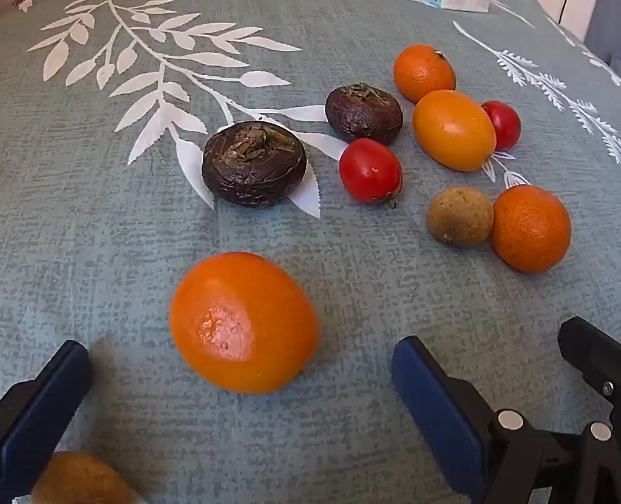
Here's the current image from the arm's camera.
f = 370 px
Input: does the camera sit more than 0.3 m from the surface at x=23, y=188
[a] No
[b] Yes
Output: [a]
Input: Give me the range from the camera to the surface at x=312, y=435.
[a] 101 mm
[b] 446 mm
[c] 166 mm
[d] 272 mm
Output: [a]
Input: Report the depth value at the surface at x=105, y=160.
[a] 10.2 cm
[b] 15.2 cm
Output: [b]
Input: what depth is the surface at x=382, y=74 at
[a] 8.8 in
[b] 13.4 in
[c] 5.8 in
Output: [a]
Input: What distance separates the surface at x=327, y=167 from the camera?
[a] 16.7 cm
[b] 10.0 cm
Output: [a]
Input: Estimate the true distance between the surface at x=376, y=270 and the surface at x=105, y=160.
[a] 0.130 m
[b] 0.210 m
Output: [a]
